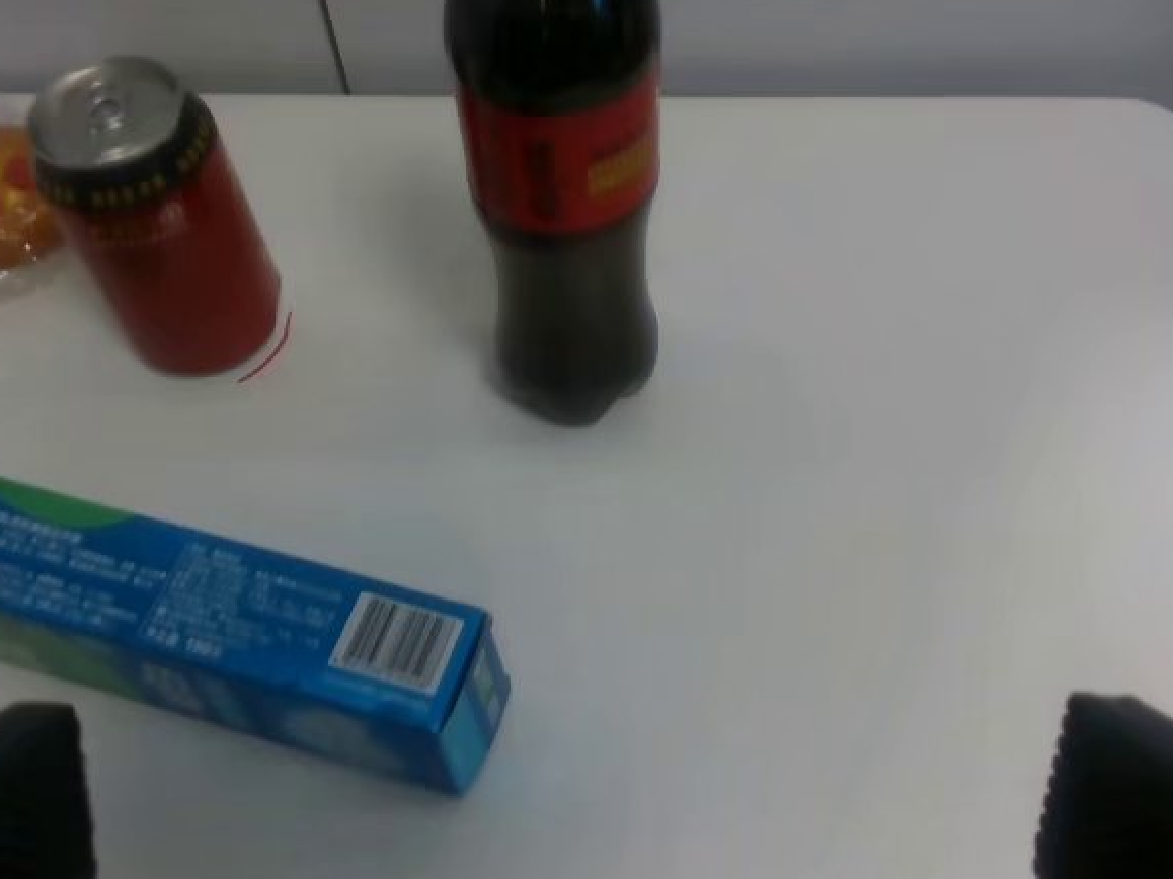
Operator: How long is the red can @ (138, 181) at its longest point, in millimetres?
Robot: 120 mm.
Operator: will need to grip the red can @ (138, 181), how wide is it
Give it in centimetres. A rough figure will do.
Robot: 6 cm.
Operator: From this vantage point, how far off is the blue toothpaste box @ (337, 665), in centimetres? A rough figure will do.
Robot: 37 cm.
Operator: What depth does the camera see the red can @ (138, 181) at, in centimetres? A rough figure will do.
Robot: 40 cm.
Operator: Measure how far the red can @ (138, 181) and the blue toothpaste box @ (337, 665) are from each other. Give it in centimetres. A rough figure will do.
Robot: 17 cm.
